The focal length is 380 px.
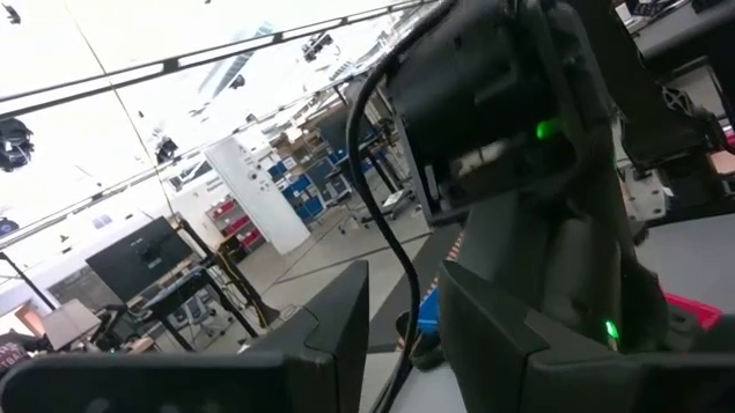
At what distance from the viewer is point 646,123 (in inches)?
16.45

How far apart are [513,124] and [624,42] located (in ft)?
1.02

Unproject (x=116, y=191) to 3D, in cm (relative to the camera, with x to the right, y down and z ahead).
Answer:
(-299.5, -17.9, 445.3)

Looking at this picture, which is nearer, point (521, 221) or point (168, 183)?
point (521, 221)

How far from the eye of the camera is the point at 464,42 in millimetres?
138

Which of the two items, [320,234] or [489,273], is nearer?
[489,273]

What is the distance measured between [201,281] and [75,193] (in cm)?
218.3

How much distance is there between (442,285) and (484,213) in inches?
2.01

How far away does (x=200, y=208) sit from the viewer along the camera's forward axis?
495.4 centimetres

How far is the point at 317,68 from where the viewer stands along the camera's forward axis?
16.825ft

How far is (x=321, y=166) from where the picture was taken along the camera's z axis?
5.42m

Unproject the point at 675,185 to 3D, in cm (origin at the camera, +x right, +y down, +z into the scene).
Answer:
(39.6, -2.7, 47.5)

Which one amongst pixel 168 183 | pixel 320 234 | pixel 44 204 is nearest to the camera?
pixel 44 204

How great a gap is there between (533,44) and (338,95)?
5.49 m

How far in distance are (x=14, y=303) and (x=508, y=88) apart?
4.83 m

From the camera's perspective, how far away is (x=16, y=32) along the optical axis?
275.9cm

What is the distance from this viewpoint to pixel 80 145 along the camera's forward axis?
3.90m

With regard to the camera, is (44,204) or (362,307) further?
(44,204)

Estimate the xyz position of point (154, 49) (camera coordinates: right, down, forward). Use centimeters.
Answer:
(-208.1, -153.7, 365.7)

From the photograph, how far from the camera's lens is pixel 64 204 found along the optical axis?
416.1 centimetres

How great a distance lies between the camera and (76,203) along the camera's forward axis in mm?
4192

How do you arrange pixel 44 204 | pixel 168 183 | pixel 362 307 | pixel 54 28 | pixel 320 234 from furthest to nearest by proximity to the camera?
pixel 320 234 → pixel 168 183 → pixel 44 204 → pixel 54 28 → pixel 362 307

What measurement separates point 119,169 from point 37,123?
3.927 feet
